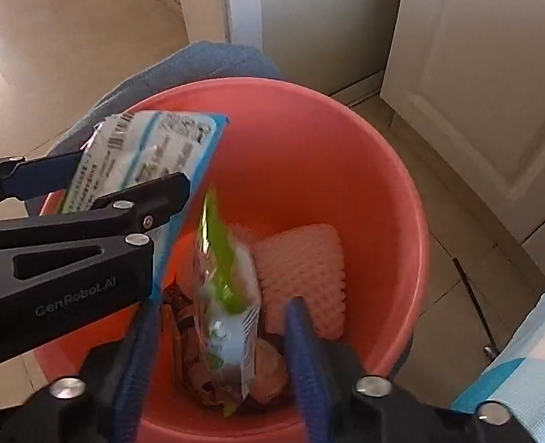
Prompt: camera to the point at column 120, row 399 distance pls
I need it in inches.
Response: 3.0 inches.

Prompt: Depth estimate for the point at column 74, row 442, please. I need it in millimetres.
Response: 64 millimetres.

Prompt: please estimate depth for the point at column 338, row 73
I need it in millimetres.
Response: 809 millimetres.

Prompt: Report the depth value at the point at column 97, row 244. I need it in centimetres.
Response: 11.0 centimetres.

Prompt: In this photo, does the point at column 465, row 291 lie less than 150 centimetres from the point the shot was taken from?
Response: Yes.

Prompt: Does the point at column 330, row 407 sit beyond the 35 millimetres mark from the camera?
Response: Yes.

